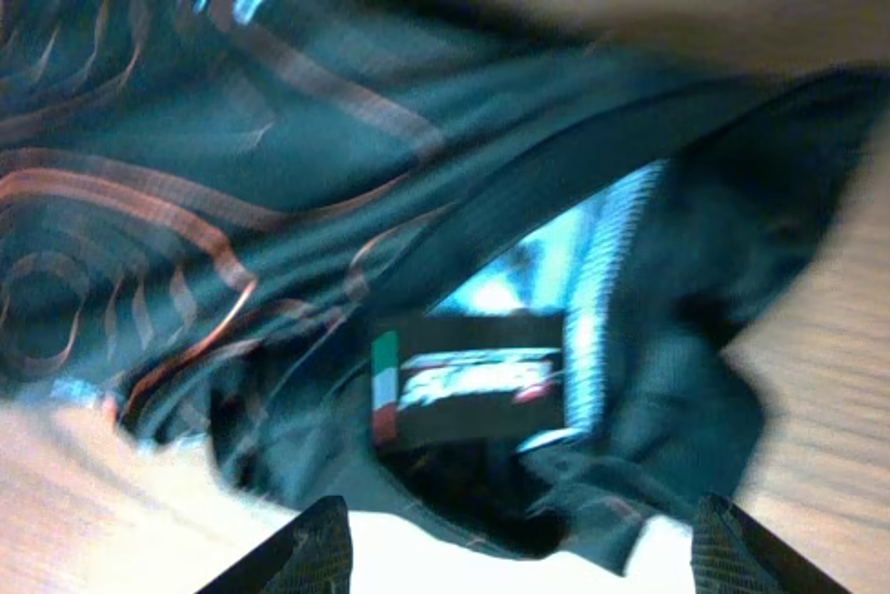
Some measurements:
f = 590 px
With respect to the gripper tips, the lateral displacement of the patterned cloth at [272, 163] is eight centimetres left.
The image puts the patterned cloth at a depth of eighteen centimetres.
